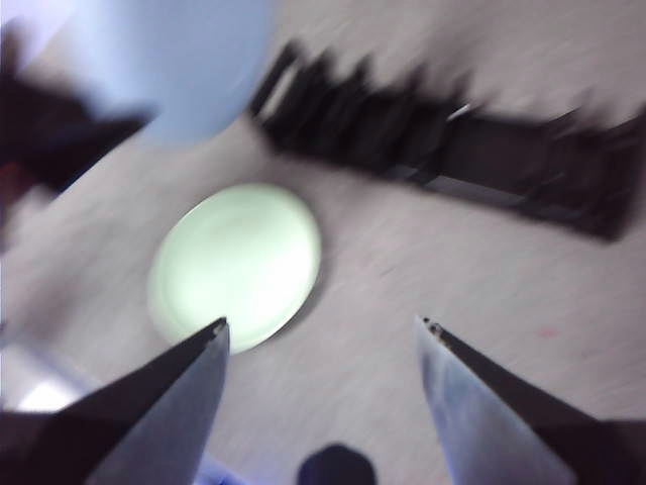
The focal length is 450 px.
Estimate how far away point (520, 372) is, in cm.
40.9
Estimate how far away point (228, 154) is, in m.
0.614
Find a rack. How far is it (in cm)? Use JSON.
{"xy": [454, 141], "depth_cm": 51.3}
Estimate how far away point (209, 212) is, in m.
0.558
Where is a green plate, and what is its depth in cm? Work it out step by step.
Pixel: (237, 263)
Endpoints: (166, 338), (303, 201)
Size in pixels = √((303 - 166)² + (338 - 201)²) = 194 px
Real size ≈ 22.6 cm
Distance = focal length × real size / size in pixels = 450 × 22.6 / 194 = 52.4 cm
